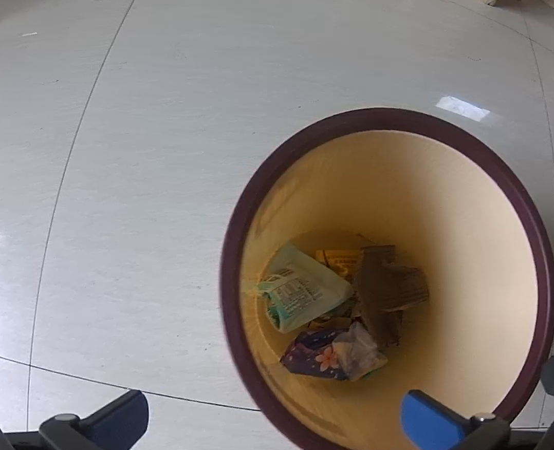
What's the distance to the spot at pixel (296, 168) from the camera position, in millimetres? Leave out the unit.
252
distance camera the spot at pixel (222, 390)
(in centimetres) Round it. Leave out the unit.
43
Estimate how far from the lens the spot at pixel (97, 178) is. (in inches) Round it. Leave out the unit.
19
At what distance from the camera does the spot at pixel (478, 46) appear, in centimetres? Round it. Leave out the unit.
59
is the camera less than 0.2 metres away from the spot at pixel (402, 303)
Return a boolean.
false
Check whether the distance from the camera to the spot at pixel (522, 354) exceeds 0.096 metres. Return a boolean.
true
